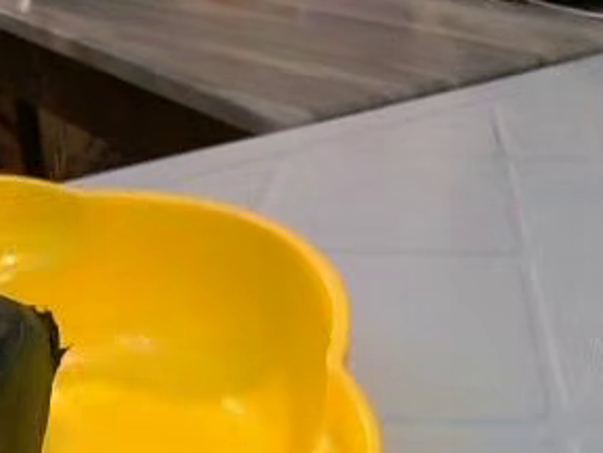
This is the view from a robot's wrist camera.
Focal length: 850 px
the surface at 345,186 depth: 15.1 inches.
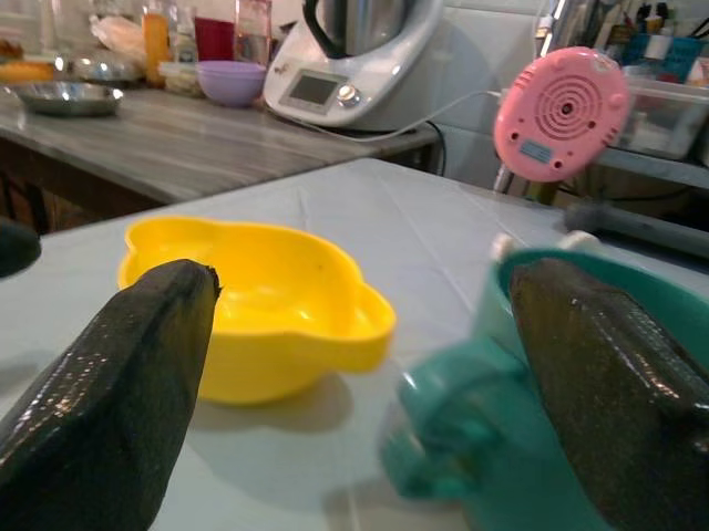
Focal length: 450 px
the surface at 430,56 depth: 33.1 inches.
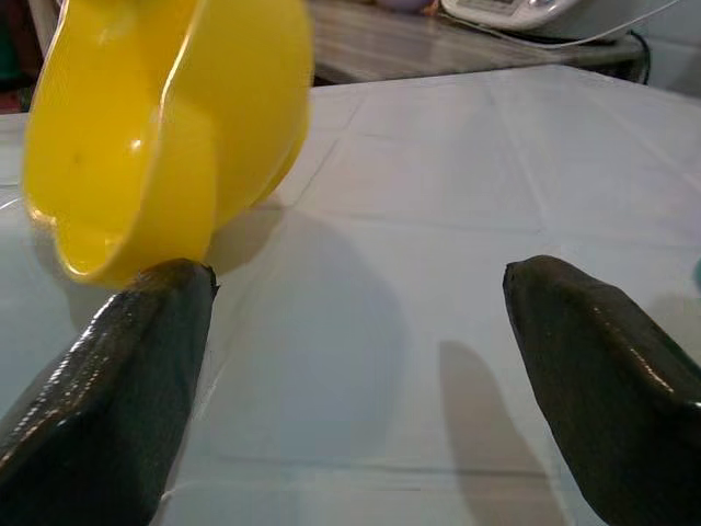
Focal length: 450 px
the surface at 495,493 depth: 3.8 inches.
